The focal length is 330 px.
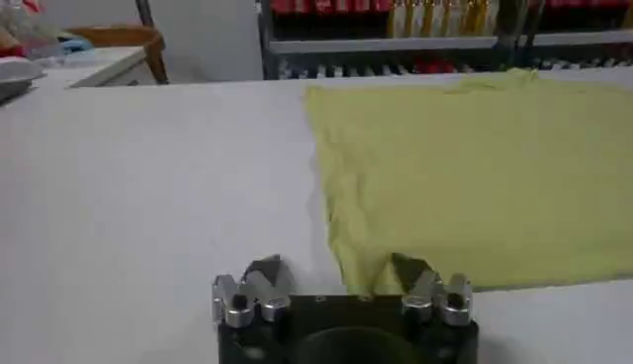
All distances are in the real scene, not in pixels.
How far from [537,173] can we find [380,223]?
0.602 feet

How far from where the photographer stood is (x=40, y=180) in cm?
33.2

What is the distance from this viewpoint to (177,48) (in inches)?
69.73

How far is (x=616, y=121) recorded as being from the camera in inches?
16.78

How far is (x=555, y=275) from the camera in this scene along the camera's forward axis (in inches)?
8.65

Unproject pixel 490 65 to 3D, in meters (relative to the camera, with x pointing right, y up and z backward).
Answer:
(0.730, 0.508, -1.370)

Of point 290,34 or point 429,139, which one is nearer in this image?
point 429,139

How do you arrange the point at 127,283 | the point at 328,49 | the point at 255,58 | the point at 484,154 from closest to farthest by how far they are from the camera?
the point at 127,283, the point at 484,154, the point at 328,49, the point at 255,58

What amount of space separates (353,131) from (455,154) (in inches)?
4.82

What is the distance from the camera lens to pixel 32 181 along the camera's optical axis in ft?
1.08

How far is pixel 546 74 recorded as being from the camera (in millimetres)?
619

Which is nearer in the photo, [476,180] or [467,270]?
[467,270]

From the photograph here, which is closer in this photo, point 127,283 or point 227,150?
point 127,283

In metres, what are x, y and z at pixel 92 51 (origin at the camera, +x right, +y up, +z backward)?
(-0.595, 0.354, -0.854)

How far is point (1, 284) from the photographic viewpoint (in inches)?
8.79

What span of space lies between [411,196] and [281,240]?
125 mm

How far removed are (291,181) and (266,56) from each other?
983 millimetres

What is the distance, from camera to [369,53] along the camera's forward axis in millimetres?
1493

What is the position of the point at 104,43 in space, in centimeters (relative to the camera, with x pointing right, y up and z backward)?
(-96.7, 64.8, -146.6)

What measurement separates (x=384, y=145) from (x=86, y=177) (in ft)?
1.05

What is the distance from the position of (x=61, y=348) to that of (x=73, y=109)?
45.1 cm

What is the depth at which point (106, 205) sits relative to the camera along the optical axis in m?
0.29

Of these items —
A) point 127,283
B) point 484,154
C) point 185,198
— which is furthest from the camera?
point 484,154
